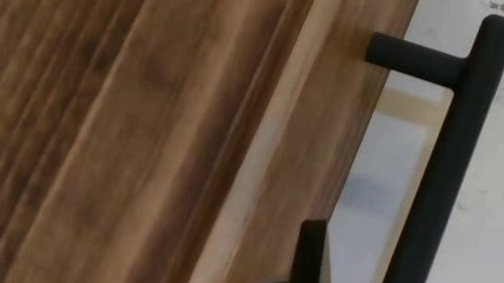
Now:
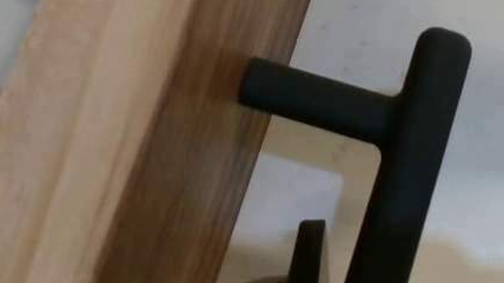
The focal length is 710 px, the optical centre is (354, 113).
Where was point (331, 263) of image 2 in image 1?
out of view
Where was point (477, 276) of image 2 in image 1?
out of view
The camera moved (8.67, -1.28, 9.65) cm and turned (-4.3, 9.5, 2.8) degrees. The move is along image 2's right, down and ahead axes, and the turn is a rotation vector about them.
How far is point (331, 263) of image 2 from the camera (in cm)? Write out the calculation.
Same point in image 1: out of view, so can't triangulate
Depth ≈ 24.2 cm
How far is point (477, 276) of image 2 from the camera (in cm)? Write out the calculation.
Same point in image 1: out of view, so can't triangulate
Depth ≈ 23.9 cm
